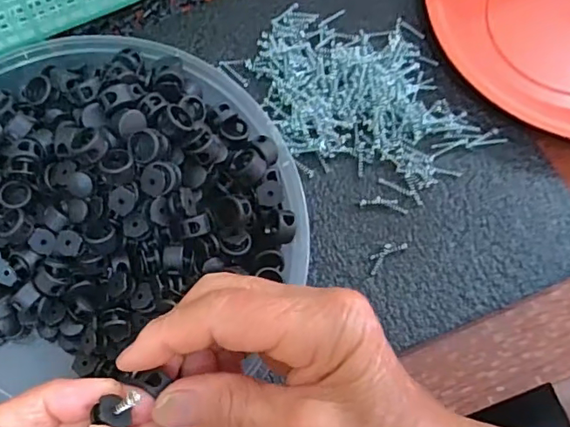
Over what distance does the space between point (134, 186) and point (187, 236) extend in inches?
1.41

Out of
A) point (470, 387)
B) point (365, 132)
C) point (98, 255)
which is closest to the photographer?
point (98, 255)

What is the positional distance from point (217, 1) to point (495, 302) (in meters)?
0.251

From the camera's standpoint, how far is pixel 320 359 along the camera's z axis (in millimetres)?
170

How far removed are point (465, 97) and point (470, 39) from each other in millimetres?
38

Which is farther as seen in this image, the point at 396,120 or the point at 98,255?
the point at 396,120

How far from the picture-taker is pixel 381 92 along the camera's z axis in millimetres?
331

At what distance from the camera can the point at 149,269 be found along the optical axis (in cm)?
25.6

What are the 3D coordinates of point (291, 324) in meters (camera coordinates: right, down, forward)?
(0.001, 0.037, 0.170)

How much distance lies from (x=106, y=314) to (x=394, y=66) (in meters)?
0.220

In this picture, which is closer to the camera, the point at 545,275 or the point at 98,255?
the point at 98,255

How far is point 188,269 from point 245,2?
0.195m

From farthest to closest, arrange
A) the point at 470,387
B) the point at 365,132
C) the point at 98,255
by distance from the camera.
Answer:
the point at 365,132 → the point at 470,387 → the point at 98,255

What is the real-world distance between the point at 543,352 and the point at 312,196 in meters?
0.150

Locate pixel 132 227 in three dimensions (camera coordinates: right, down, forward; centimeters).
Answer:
(-7.7, 0.7, 25.2)

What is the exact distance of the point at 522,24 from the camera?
39.4cm

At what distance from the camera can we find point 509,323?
31.4 cm

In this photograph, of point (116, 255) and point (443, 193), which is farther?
point (443, 193)

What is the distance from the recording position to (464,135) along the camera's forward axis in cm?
33.5

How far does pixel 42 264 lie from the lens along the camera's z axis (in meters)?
0.244

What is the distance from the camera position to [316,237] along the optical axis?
30.7cm

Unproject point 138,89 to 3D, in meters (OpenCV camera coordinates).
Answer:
(-0.080, -0.066, 0.279)

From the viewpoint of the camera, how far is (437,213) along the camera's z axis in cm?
32.0
